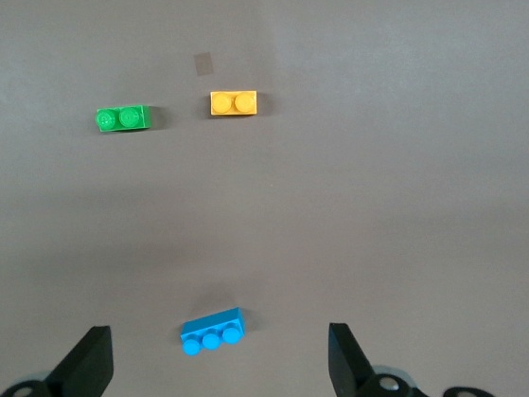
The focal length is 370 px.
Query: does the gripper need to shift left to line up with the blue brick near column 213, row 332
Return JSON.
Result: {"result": true}
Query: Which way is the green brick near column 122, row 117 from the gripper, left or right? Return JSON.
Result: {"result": "left"}
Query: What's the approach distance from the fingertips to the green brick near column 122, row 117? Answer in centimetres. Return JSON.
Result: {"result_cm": 34.1}
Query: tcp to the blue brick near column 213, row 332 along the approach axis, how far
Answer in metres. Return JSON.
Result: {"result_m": 0.385}
